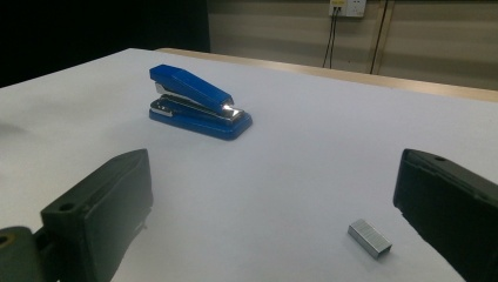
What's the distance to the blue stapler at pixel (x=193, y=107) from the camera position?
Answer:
299mm
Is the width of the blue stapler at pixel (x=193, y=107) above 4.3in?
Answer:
no
